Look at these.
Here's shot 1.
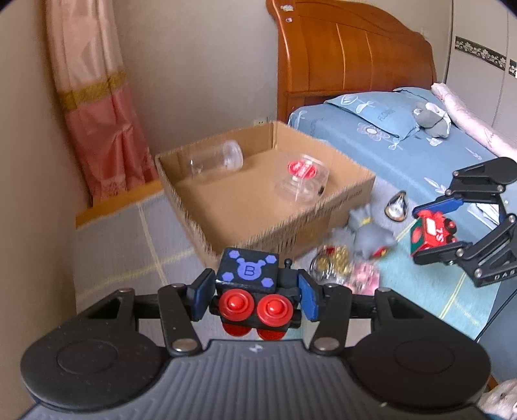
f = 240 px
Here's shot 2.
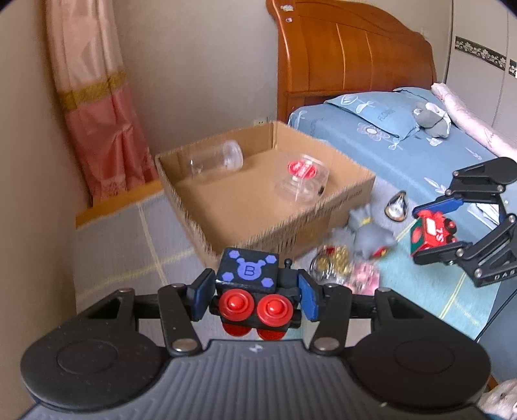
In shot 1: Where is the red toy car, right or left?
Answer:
Right.
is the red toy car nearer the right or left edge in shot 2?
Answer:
Right.
